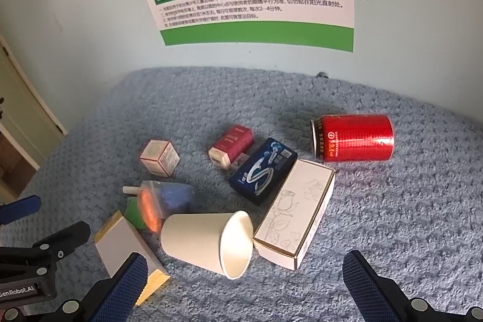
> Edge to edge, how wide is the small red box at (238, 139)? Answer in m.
roughly 0.038 m
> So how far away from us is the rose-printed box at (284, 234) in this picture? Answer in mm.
roughly 232 mm
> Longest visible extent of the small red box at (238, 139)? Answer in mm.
roughly 73 mm
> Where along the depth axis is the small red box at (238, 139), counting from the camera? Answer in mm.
roughly 353 mm
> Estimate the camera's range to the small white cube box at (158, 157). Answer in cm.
roughly 34.3 cm
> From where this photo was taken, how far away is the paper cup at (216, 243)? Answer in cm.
roughly 22.2 cm
